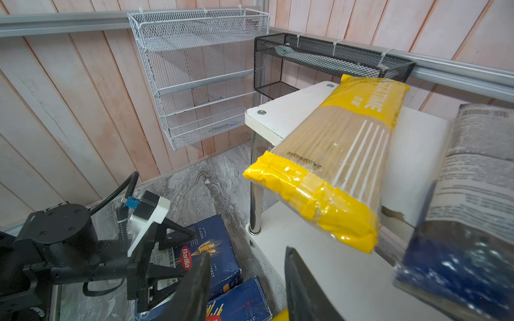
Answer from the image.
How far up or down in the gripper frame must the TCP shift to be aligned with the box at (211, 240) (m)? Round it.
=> down: 0.24m
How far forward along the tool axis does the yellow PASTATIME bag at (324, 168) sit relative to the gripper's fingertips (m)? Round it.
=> around 0.05m
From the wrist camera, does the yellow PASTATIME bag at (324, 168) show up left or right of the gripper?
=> right
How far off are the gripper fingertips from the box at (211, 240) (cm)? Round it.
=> around 34cm
